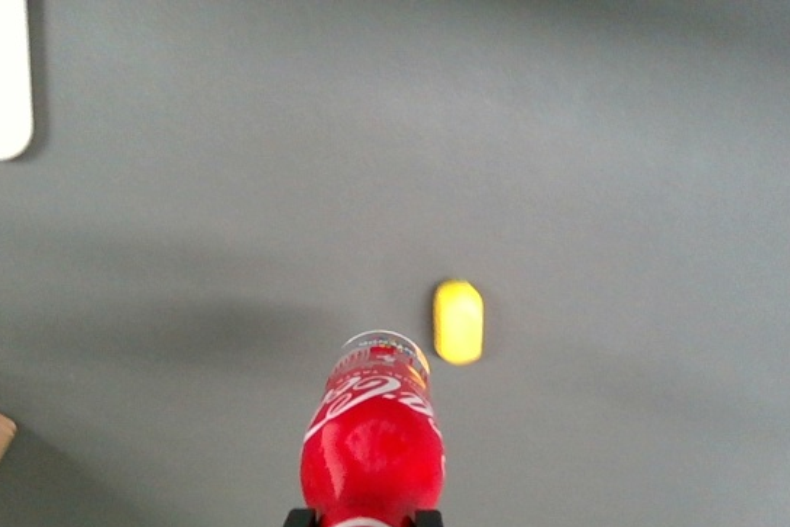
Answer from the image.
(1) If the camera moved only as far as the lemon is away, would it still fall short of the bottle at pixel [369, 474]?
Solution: No
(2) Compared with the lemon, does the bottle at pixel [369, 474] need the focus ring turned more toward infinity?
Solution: No
